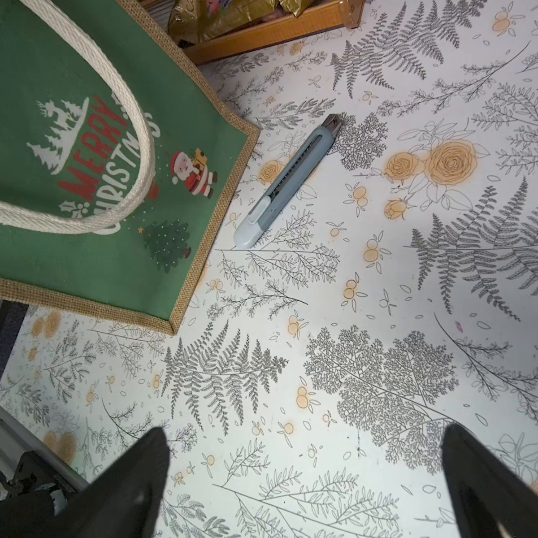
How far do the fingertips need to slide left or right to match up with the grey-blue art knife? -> 0.017 meters to the left
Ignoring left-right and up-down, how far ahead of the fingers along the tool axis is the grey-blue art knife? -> ~0.262 meters
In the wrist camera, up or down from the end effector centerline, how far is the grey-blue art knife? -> 0.026 meters up
